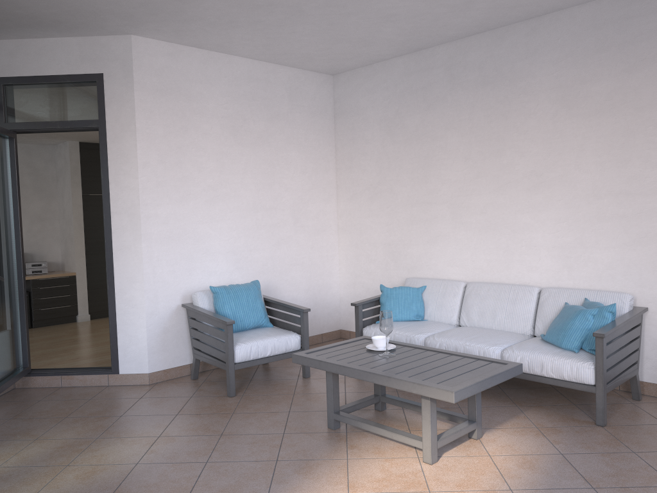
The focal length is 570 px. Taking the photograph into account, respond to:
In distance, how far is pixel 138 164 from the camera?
15.4 ft

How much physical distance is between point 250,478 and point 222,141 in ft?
10.5

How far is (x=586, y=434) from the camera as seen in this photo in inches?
136

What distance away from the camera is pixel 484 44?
16.0ft

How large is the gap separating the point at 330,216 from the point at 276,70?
63.6 inches

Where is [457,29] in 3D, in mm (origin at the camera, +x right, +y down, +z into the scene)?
(1083, -1823, 4790)

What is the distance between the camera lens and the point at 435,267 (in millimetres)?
5394

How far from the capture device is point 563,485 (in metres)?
2.83

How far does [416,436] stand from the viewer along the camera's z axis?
10.5ft

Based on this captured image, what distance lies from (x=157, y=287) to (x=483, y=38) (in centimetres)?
351

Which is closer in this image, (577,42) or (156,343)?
(577,42)

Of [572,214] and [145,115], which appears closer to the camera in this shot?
[572,214]

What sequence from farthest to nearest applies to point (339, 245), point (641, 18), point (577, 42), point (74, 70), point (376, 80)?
1. point (339, 245)
2. point (376, 80)
3. point (74, 70)
4. point (577, 42)
5. point (641, 18)

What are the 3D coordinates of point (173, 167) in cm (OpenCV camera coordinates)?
(-134, -69, 492)

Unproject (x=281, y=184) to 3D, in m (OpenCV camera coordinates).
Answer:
(-0.48, -0.63, 5.75)

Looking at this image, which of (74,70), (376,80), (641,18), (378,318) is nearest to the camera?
(641,18)

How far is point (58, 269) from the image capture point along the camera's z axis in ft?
29.2

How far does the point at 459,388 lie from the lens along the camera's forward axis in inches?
115

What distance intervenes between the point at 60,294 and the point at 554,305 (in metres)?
6.95

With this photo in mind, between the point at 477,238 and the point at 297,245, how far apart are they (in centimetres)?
186

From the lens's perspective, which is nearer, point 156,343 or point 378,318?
point 156,343

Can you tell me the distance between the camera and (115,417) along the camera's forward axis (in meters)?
4.02

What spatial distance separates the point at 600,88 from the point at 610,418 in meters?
2.36
